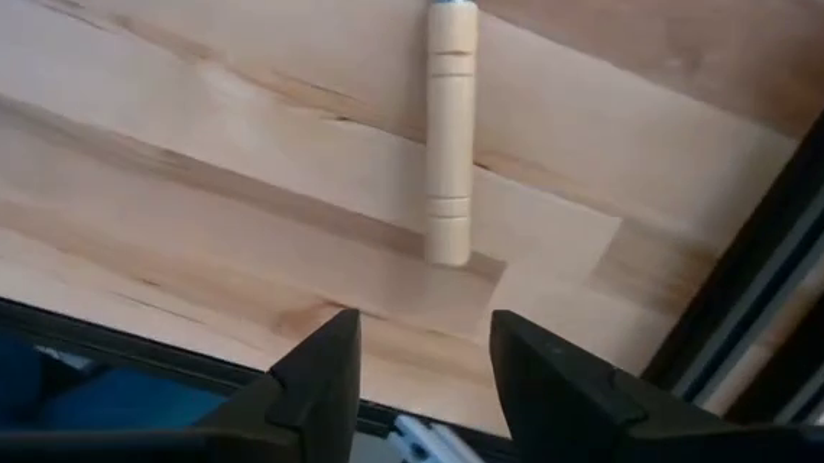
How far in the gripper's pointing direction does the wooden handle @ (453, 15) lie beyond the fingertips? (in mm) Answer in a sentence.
Measured along the approach axis, the fingertips are short of the wooden handle by 87 millimeters.
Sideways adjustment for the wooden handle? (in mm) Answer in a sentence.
The left-right offset of the wooden handle with respect to the end effector is 12 millimeters right.
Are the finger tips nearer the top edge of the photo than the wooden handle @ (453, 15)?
No.
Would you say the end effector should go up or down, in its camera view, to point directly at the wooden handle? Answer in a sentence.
In the gripper's camera frame, the direction toward the wooden handle is up.
